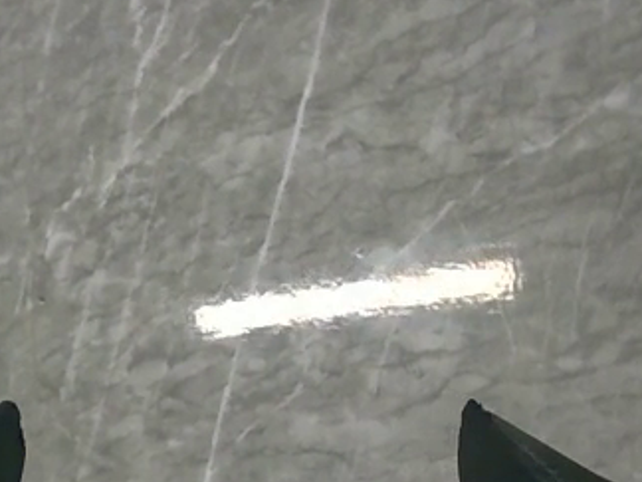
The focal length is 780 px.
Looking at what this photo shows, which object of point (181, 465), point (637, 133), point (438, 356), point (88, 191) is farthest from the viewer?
point (88, 191)

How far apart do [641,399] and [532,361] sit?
0.136 feet

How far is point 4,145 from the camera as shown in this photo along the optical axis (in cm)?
47.0

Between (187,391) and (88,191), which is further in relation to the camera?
(88,191)

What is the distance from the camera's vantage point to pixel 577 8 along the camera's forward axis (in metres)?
0.32

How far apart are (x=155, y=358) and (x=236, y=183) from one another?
0.10 m

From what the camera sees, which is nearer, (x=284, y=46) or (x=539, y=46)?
(x=539, y=46)

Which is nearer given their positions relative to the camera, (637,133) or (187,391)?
(637,133)

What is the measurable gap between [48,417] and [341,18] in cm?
26.5

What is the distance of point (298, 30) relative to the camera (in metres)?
0.38

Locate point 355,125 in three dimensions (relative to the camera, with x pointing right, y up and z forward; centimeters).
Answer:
(1.5, 5.1, 36.1)

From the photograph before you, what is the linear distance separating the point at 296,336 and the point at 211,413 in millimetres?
61

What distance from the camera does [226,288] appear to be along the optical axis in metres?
0.38

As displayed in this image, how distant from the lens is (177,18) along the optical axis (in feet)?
1.37

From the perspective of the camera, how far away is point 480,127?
334 millimetres

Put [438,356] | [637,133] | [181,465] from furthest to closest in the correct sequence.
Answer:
1. [181,465]
2. [438,356]
3. [637,133]

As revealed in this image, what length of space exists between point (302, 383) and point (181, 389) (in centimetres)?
7.0

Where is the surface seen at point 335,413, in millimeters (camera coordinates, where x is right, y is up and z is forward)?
(6, -77, 345)

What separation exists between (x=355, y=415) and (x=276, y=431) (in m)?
0.04

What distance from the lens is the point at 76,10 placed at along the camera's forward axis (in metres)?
0.46

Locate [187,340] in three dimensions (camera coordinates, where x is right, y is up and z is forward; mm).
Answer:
(-68, -50, 388)

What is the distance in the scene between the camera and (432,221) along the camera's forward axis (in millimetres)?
337

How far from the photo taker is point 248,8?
0.40 metres
